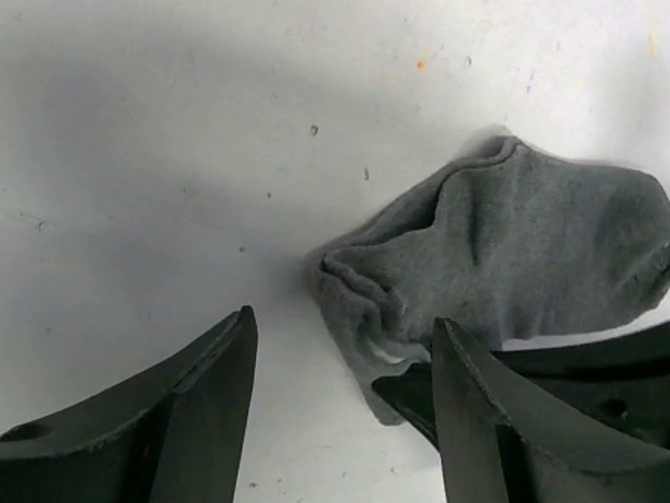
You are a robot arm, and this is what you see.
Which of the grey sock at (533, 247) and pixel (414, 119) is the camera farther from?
grey sock at (533, 247)

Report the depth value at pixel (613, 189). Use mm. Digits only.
271

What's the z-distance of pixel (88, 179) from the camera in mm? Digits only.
141

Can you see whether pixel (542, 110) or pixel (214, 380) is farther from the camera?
pixel (542, 110)

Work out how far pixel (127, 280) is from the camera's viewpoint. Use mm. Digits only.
156

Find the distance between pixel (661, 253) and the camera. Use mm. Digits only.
301

